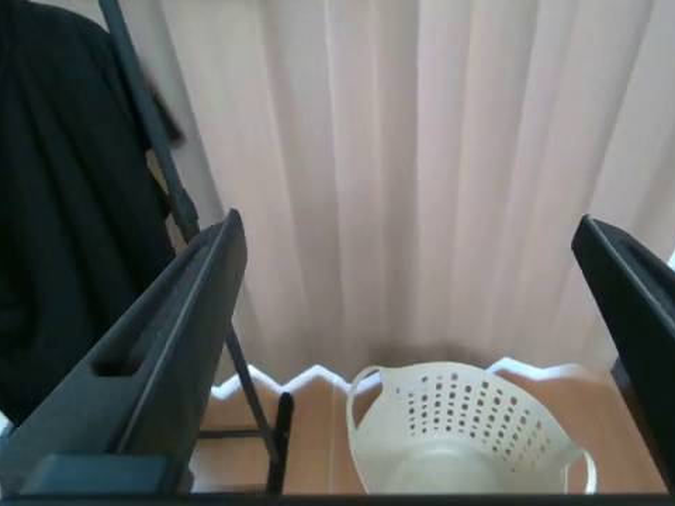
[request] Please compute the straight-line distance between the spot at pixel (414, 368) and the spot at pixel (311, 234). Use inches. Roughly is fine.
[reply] ~15 in
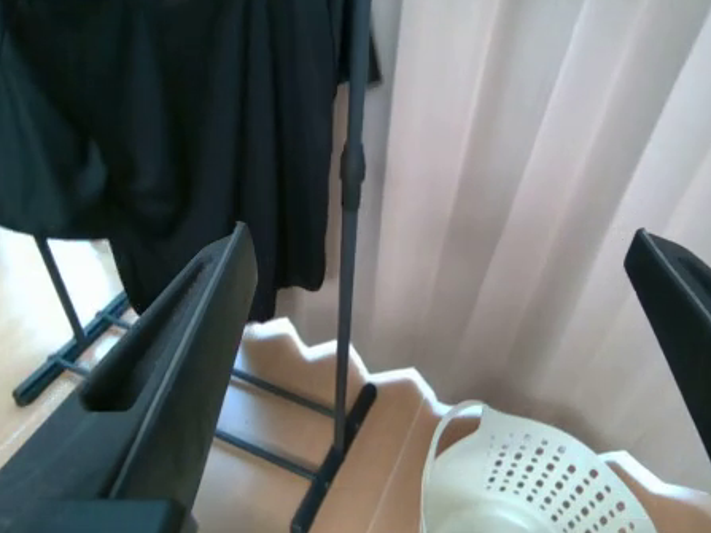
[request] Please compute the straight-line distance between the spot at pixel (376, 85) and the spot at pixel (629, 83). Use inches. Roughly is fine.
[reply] ~15 in
